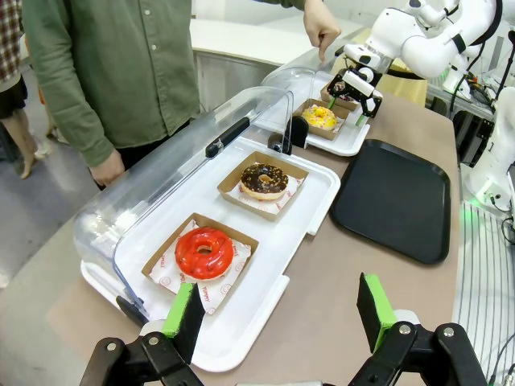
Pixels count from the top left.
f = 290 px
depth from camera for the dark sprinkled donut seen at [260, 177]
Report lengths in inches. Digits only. 22.6
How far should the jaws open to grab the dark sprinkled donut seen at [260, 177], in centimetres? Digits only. 9.0
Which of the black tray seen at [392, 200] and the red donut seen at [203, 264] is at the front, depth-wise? red donut
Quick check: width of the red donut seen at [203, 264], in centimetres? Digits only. 9.1
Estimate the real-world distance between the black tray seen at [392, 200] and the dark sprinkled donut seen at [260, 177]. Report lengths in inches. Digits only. 11.6
